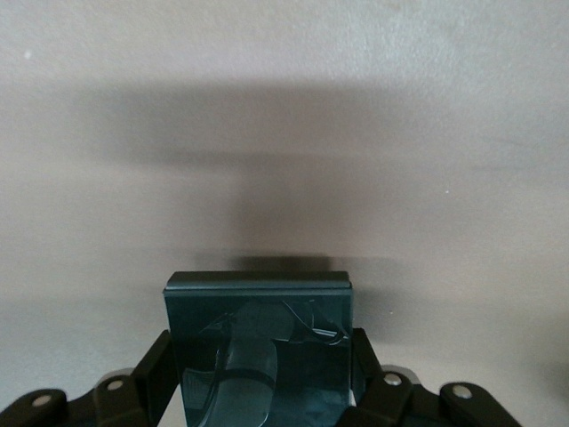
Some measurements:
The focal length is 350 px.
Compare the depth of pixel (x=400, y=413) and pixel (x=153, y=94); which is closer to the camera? pixel (x=400, y=413)
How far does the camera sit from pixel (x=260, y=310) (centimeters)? 13.4
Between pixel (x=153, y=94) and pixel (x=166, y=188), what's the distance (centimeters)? 3.8
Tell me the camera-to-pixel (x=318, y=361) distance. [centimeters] 13.8
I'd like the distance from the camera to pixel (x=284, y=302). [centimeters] 13.3
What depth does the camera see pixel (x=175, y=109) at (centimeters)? 13.6
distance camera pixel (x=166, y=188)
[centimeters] 14.9
